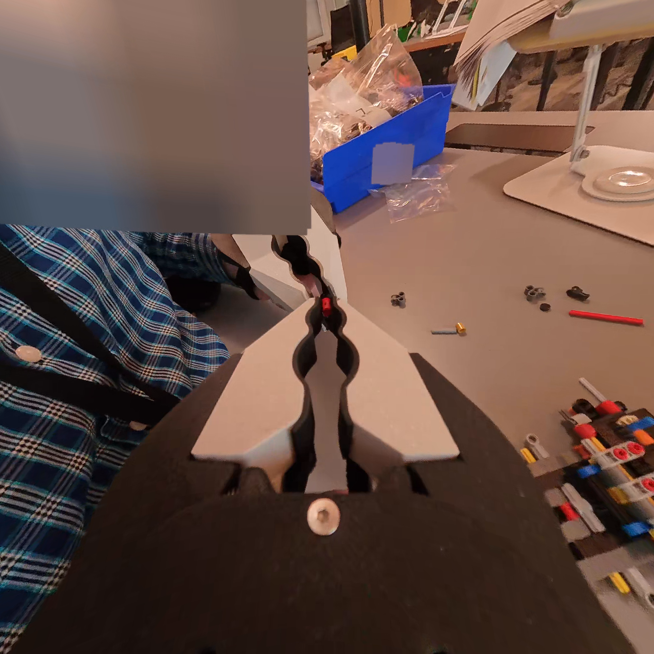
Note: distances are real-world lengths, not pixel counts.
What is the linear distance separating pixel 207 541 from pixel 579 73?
4389 millimetres

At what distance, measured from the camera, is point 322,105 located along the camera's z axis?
496 mm

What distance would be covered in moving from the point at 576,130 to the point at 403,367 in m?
0.464

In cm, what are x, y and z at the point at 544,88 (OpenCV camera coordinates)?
(96.5, -105.7, 121.7)

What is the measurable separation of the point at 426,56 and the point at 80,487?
2.698 m

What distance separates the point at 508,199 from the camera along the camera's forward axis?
1.285ft

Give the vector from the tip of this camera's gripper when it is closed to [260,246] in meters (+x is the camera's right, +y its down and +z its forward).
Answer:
(-0.046, -0.040, 0.036)

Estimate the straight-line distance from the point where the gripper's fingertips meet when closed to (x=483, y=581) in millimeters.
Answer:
125

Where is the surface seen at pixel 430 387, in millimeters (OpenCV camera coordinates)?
(31, 18, 82)

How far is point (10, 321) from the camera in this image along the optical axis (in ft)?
0.497

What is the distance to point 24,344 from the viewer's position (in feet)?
0.500

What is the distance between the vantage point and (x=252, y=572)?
4.3 centimetres

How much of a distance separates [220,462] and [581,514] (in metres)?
0.211

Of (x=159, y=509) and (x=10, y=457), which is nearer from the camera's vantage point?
(x=159, y=509)

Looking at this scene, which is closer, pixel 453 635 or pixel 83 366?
pixel 453 635

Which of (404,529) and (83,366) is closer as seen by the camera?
(404,529)

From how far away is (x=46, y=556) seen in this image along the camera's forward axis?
126mm

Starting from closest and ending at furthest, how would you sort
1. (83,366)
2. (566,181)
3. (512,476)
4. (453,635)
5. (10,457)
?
(453,635)
(512,476)
(10,457)
(83,366)
(566,181)

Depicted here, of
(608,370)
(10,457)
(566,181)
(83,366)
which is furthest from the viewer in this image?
(566,181)

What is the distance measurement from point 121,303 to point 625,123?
2.448 ft

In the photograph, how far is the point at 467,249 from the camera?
1.138ft

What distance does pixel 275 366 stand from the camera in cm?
8.9

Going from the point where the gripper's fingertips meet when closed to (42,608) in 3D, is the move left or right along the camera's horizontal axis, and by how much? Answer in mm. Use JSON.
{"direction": "left", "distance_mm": 45}

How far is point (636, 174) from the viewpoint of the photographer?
1.089 ft

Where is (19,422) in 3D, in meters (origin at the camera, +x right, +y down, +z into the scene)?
(-0.152, 0.047, 0.136)

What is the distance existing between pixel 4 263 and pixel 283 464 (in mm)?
200

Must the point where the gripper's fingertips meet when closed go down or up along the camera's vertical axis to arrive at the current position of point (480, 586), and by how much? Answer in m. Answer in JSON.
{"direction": "down", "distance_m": 0.054}
